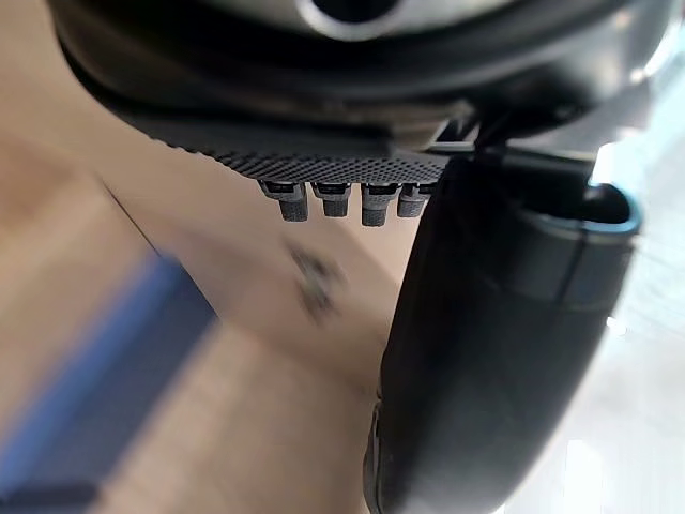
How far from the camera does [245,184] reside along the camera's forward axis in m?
0.25

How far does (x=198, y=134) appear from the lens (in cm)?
5.3

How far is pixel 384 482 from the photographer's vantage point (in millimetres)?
73

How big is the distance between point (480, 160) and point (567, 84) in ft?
0.04

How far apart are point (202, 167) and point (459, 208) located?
0.27m

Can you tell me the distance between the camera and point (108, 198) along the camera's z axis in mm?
358

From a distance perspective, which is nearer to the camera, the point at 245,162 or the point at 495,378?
the point at 495,378

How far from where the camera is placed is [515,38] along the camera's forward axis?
37 millimetres

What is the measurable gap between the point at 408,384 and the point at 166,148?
0.947 feet

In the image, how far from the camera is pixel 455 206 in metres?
0.05

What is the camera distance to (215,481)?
49.8cm

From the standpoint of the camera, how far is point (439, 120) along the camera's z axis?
0.157 ft

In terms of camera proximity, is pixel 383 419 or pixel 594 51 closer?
pixel 594 51

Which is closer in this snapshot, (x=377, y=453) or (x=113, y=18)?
(x=113, y=18)

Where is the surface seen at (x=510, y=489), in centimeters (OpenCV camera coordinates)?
(2.9, 4.1, 6.0)

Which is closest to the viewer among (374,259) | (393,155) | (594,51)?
(594,51)

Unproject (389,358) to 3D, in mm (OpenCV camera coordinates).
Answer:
(7, 18, 67)

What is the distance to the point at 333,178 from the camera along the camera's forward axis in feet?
0.29

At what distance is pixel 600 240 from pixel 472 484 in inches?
2.00

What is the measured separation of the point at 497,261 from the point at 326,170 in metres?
0.05

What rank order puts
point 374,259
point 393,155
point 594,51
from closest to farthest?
point 594,51, point 393,155, point 374,259

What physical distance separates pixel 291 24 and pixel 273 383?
601 mm

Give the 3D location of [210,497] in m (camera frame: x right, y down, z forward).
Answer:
(-0.224, 0.345, 0.487)
